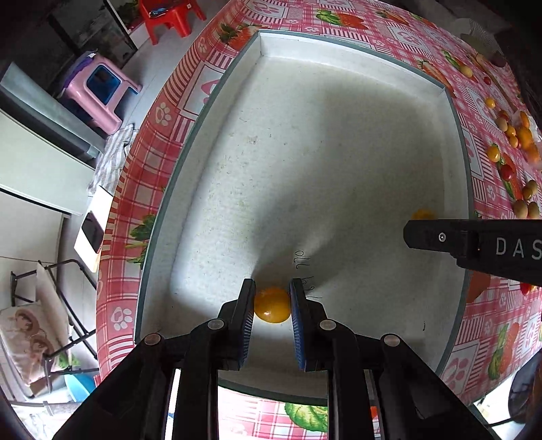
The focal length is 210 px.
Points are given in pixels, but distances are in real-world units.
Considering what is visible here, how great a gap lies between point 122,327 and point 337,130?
0.220 metres

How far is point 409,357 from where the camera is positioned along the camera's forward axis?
50 millimetres

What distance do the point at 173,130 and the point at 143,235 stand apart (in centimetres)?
8.4

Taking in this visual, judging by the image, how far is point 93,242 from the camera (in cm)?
53.7

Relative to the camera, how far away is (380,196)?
13.8 cm

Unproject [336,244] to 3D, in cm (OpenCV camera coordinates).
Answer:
(4.2, 0.9, 13.4)

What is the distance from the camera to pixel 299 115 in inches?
5.99

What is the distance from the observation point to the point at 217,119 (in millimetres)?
135

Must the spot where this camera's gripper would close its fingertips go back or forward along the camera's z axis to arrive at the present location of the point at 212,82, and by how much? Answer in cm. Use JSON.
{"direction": "forward", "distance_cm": 2.5}

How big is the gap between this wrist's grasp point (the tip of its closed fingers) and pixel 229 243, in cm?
3.9

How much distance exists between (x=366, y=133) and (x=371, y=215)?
2.80 inches

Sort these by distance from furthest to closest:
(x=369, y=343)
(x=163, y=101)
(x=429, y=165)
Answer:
1. (x=429, y=165)
2. (x=163, y=101)
3. (x=369, y=343)

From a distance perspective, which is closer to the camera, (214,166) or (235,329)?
(235,329)

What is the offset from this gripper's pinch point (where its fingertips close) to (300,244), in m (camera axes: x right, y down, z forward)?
(0.018, -0.026, 0.004)

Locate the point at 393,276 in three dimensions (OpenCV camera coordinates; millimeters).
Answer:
(85, 32, 129)

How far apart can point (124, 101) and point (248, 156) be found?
1416 millimetres

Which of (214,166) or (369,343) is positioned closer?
(369,343)

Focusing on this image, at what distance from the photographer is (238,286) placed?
132 millimetres

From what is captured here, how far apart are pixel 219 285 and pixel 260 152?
10.0 centimetres

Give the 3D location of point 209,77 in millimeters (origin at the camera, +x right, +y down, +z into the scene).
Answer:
(-61, -147, 153)

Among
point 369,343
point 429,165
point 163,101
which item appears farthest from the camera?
point 429,165

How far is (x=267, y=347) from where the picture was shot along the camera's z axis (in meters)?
0.125

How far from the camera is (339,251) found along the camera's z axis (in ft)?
0.437

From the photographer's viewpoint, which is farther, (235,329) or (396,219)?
(396,219)

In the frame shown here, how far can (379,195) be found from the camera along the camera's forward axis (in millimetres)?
139

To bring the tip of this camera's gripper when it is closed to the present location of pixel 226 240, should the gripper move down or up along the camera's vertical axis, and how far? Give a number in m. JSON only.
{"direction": "up", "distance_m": 0.028}

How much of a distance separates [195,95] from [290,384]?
23.2 cm
